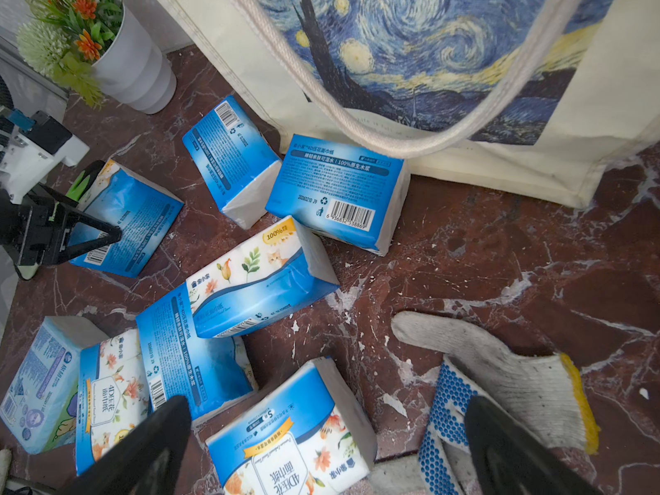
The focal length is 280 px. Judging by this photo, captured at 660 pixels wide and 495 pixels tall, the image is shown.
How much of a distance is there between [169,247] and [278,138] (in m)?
0.229

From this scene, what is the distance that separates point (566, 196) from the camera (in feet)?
0.901

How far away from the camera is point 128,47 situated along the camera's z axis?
0.412m

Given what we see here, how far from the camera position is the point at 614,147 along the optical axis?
210 mm

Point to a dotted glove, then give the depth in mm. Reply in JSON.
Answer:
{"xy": [496, 386], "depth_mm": 254}

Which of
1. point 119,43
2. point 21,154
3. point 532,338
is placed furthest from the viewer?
point 119,43

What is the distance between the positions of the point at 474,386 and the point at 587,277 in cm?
14.3

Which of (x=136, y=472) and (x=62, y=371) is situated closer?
(x=136, y=472)

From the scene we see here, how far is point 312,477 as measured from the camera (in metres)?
0.225

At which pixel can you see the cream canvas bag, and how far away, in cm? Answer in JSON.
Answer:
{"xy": [645, 86], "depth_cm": 16.7}

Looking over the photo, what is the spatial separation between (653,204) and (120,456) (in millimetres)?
407

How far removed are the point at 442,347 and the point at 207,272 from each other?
0.810 feet

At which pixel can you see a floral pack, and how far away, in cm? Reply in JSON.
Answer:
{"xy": [294, 437], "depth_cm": 23.5}

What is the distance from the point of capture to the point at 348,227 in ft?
0.882

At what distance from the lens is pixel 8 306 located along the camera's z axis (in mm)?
567

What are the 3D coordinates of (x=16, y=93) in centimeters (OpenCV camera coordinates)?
(-68.4, -31.5, 59.6)

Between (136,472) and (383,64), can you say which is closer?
(136,472)

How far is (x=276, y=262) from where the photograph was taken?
0.261 metres

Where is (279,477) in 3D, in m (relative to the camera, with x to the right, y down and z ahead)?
(-0.043, 0.180, 0.232)

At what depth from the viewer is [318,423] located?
233mm
